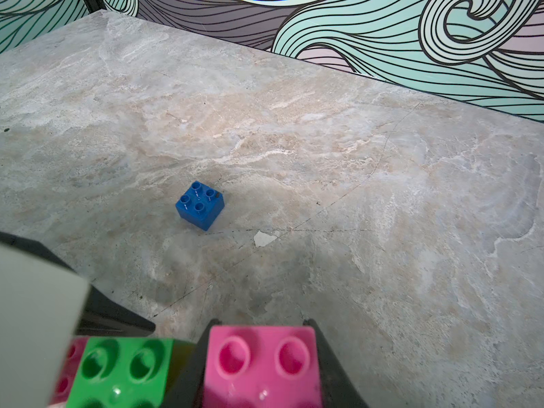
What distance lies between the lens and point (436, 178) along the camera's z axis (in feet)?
0.898

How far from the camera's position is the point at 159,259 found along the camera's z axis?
0.639ft

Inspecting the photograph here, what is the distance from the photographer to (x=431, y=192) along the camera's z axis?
0.857 ft

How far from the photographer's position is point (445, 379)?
0.169m

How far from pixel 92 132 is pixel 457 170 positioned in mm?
449

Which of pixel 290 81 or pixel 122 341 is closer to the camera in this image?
pixel 122 341

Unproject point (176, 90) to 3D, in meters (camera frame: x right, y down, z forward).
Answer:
(-0.144, -0.160, 0.336)

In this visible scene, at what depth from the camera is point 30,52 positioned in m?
0.371

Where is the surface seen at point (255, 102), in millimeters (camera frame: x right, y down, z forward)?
(-25, -138, 330)

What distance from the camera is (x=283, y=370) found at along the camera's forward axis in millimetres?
63

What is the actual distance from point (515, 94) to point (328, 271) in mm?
384

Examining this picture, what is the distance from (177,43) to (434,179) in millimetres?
468

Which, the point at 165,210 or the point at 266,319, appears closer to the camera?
the point at 266,319

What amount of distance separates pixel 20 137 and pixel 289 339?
1.287ft

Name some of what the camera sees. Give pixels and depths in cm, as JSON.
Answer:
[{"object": "pink brick", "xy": [262, 367], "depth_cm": 6.4}]

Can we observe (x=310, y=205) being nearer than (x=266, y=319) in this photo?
No

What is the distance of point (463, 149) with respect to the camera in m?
0.305

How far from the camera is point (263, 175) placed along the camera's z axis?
256 millimetres
